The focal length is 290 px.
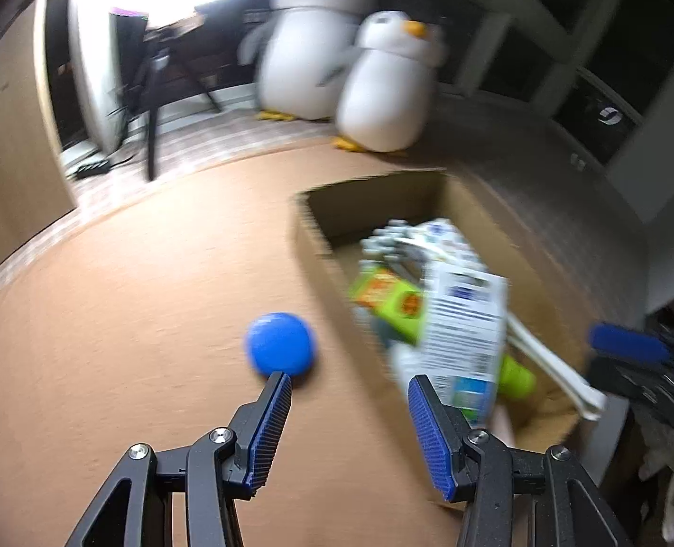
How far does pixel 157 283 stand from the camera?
22.2cm

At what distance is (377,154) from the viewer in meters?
0.381

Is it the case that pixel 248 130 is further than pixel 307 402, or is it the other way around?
pixel 248 130

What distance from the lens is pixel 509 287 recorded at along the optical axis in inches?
9.51

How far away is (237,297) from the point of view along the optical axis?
0.228 meters

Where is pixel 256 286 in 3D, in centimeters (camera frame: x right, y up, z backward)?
(-6.7, -1.0, -23.7)

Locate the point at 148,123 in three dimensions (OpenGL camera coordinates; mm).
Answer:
(-223, 184, -262)

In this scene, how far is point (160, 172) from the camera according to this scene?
0.304m

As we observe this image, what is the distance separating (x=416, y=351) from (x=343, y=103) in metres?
0.305

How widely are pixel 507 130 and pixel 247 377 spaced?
0.824 metres

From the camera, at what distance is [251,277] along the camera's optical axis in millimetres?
241

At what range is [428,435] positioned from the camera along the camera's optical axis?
3.16 inches

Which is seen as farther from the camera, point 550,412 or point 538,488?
point 550,412

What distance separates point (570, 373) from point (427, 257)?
15.1 cm

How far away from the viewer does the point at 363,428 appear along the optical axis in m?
0.187

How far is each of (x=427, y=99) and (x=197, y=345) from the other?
0.373 metres

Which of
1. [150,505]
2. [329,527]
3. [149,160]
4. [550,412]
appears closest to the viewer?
[150,505]

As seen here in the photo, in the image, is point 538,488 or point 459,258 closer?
point 538,488

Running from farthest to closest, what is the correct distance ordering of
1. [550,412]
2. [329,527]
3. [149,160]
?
[149,160]
[550,412]
[329,527]

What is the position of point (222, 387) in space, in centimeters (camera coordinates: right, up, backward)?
(-8.3, -7.9, -18.6)

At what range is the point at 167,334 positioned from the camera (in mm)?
199

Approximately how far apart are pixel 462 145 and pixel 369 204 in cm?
34.2

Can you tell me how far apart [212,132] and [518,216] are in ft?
1.546
